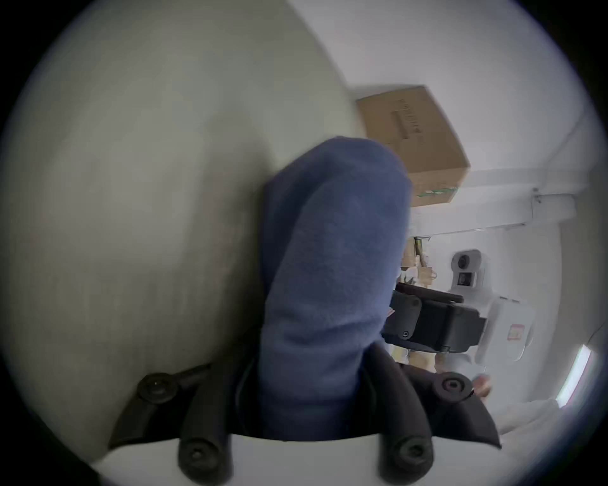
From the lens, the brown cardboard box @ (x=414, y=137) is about 2 feet away.
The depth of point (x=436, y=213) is 6 feet.
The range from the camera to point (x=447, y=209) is 6 feet.
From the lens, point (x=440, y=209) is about 6 feet away.
